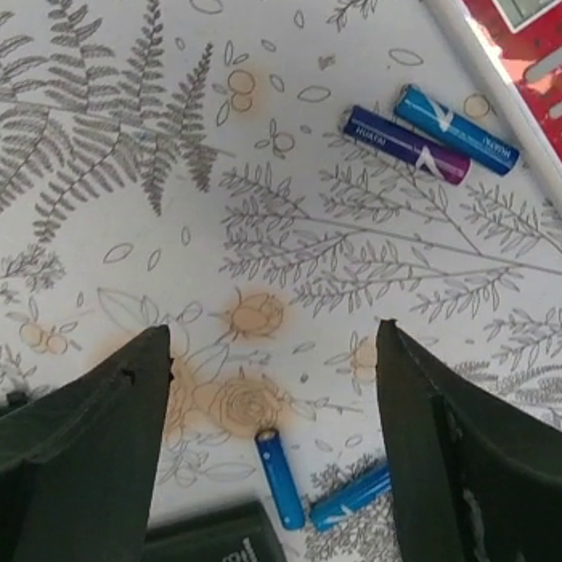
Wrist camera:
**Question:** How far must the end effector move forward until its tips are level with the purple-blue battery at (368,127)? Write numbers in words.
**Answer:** Eight centimetres.

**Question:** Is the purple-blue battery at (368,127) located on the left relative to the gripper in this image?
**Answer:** No.

